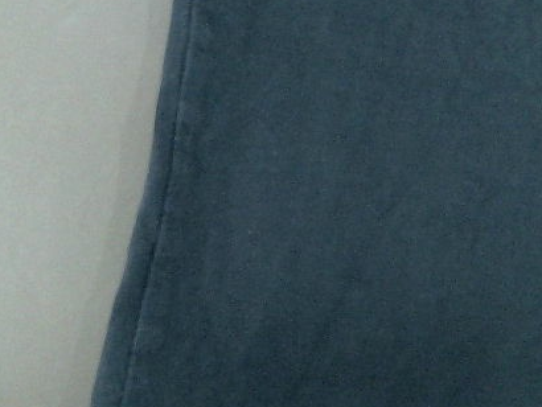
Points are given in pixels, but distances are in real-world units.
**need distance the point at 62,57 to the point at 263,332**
4.4 inches.

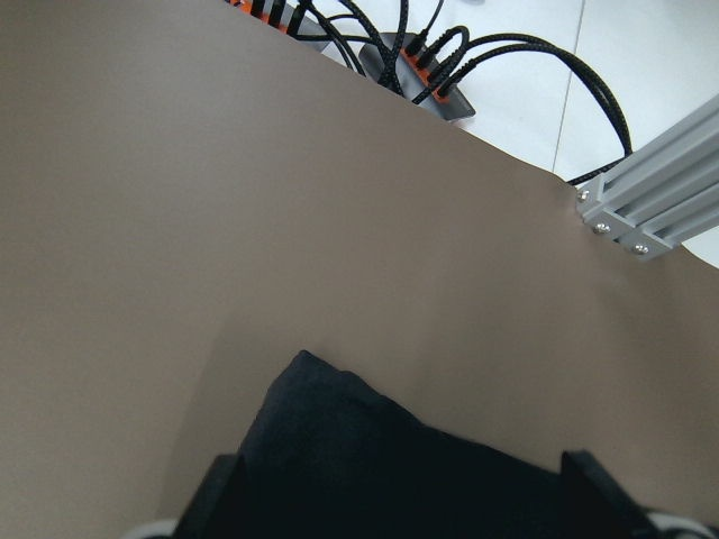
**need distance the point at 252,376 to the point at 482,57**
12.3 inches.

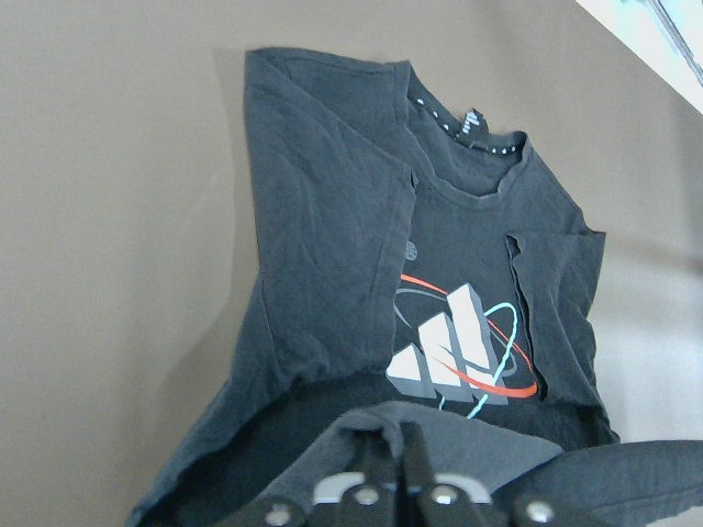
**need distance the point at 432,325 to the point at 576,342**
9.2 inches.

